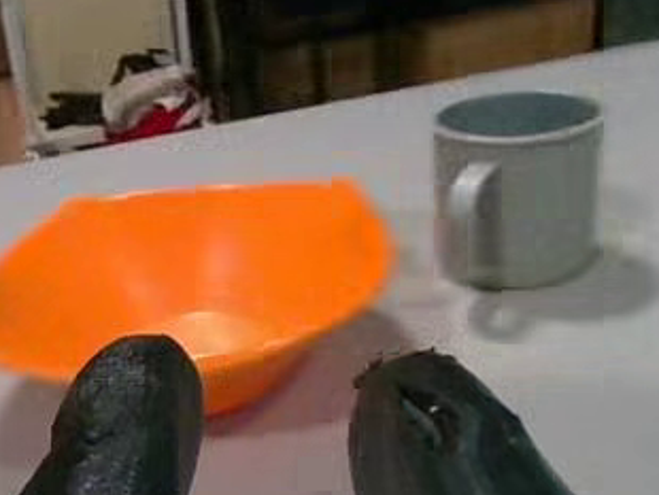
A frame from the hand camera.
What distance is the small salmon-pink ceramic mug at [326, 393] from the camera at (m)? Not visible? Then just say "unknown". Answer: unknown
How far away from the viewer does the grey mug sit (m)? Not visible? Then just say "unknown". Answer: About 0.401 m.
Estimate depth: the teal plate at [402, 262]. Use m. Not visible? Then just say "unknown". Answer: unknown
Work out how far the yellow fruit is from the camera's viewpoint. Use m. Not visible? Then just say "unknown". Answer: unknown
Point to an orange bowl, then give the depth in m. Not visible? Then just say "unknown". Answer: [179, 275], 0.415 m
